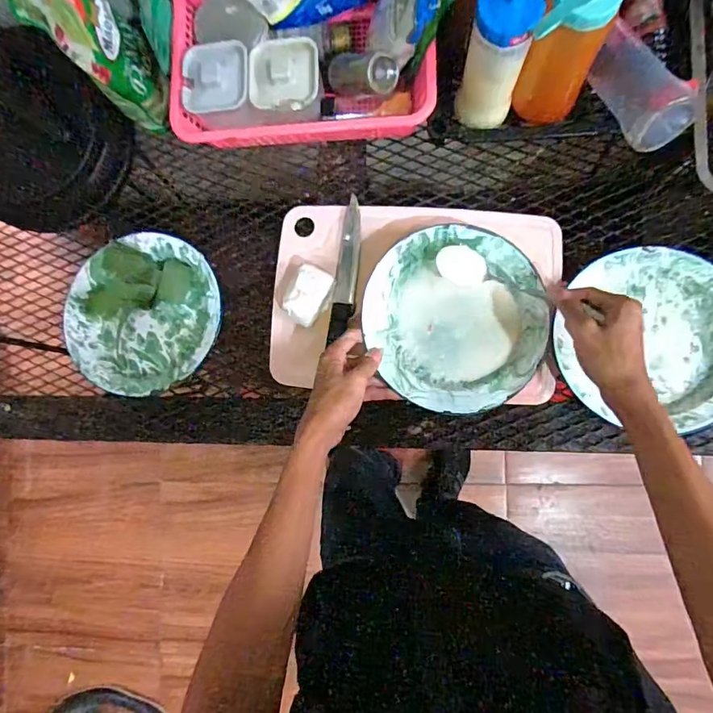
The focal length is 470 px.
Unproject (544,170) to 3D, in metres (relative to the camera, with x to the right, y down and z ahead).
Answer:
(0.241, -0.238, 0.606)

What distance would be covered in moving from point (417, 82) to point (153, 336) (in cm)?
46.1

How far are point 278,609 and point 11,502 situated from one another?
1.508m

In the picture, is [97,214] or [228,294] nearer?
[228,294]

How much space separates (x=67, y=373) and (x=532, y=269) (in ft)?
2.039

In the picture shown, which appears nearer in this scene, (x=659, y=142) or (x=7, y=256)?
(x=659, y=142)

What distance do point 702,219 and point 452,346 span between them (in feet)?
1.132

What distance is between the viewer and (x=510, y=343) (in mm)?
560

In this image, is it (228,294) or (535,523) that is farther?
(535,523)

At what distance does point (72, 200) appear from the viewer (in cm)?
66.5

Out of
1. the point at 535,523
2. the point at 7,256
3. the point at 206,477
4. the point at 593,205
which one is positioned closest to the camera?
the point at 593,205

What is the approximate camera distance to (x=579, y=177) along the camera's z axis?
60.0cm

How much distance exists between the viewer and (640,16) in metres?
0.543

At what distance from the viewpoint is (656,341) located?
1.863ft

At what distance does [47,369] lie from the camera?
64.9cm

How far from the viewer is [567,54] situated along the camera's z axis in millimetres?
528

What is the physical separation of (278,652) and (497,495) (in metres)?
1.030

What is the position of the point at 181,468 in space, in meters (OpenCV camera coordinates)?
(-0.529, 0.337, 1.431)

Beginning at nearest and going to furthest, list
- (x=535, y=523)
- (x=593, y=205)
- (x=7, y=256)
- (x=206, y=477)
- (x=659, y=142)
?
(x=659, y=142)
(x=593, y=205)
(x=7, y=256)
(x=535, y=523)
(x=206, y=477)

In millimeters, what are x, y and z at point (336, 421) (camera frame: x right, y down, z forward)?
(-20, 65, 478)

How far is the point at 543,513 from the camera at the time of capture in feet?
4.194

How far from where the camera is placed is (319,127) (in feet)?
1.936

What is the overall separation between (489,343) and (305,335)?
0.747 feet
